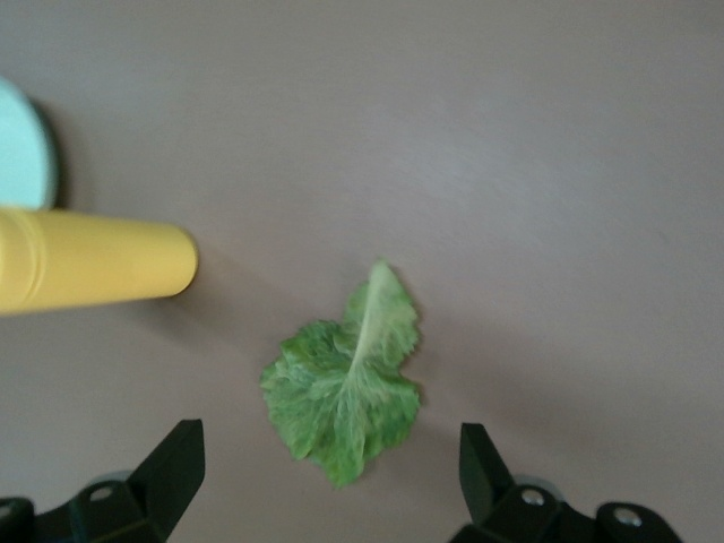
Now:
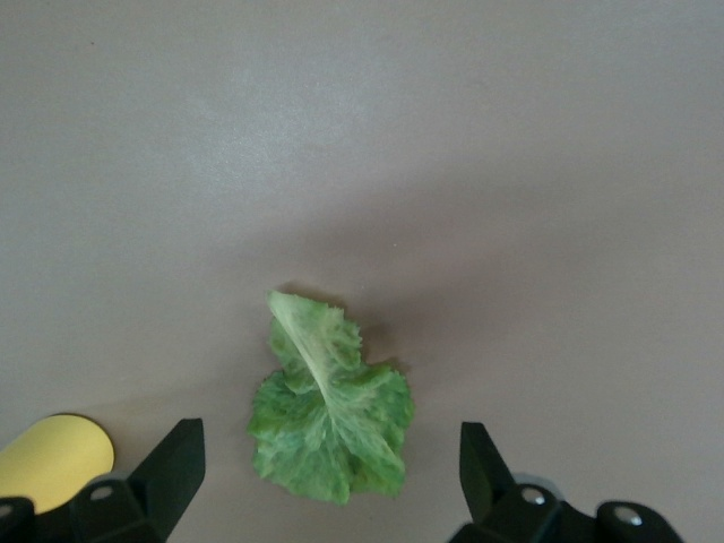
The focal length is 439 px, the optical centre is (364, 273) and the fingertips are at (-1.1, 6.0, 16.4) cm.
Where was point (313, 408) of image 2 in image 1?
[336, 369]
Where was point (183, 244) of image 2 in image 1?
[349, 185]
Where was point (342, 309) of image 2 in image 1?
[416, 315]
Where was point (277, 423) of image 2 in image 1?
[304, 357]
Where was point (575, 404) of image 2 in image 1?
out of view
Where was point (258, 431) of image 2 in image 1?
[287, 350]
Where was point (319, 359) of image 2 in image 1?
[371, 336]
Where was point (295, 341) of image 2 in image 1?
[367, 308]
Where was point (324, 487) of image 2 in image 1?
[293, 433]
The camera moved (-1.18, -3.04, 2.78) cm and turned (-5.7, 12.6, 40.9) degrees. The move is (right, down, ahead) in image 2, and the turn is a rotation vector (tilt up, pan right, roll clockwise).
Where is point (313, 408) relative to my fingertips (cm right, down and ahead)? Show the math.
In image 1: (336, 369)
Lens distortion: small
Corrected for the turn = (336, 369) rotated by (5.7, -12.6, -40.9) degrees = (302, 357)
Parallax in y = 357 - 408 = -51 px
Pixels from centre = 357 - 273 = 84 px
Depth = (focal length * move down - pixels from centre * move ahead) / parallax = (439 * (-3.04) - 84 * 2.78) / (-51) = (-1334.56 - 233.52) / (-51) = -1568.08 / (-51) = 30.7 cm
Right of the camera = (x - centre x) * depth / focal length = (313 - 364) * 30.7 / 439 = -3.6 cm
Down from the camera = (y - centre y) * depth / focal length = (408 - 273) * 30.7 / 439 = 9.4 cm
From the fingertips = (right, down, depth) - fingertips = (-3.6, 9.4, 30.7) - (-1.1, 6.0, 16.4) = (-2.5, 3.4, 14.3) cm
If I closed now, would that point be between the fingertips? no
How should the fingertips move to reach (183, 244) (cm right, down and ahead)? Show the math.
In image 1: (349, 185)
Lens distortion: small
Corrected for the turn = (349, 185) rotated by (5.7, -12.6, -40.9) degrees = (182, 205)
Parallax in y = 205 - 244 = -39 px
Pixels from centre = 205 - 273 = -68 px
Depth = (focal length * move down - pixels from centre * move ahead) / parallax = (439 * (-3.04) - (-68) * 2.78) / (-39) = (-1334.56 - (-189.04)) / (-39) = -1145.52 / (-39) = 29.4 cm
Right of the camera = (x - centre x) * depth / focal length = (183 - 364) * 29.4 / 439 = -12.1 cm
Down from the camera = (y - centre y) * depth / focal length = (244 - 273) * 29.4 / 439 = -1.9 cm
From the fingertips = (right, down, depth) - fingertips = (-12.1, -1.9, 29.4) - (-1.1, 6.0, 16.4) = (-11.0, -7.9, 13.0) cm
If I closed now, would that point be between the fingertips? no
